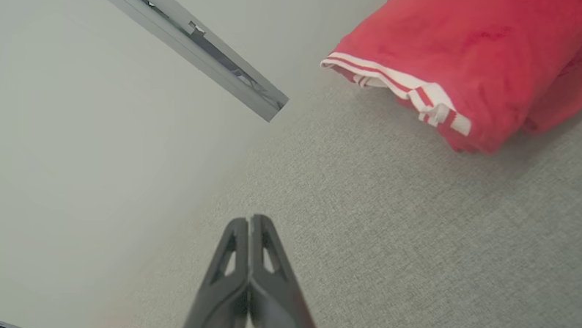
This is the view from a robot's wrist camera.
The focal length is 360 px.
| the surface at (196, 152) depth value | 826 millimetres |
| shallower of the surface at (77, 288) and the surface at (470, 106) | The surface at (470, 106) |
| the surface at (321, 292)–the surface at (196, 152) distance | 628 millimetres |
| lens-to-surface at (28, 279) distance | 874 millimetres |
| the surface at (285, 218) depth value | 341 millimetres |
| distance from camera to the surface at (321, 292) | 260 millimetres |
